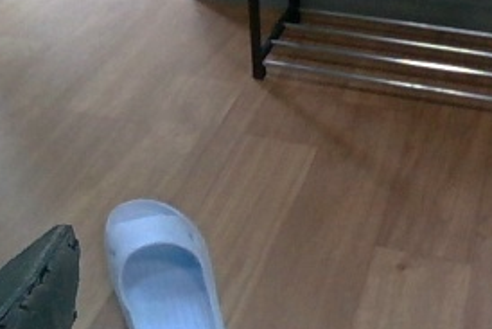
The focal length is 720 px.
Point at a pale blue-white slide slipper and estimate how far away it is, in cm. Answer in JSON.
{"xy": [162, 277], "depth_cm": 76.0}
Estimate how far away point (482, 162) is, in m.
0.92
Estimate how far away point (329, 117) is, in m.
1.01
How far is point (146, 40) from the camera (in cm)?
119.2
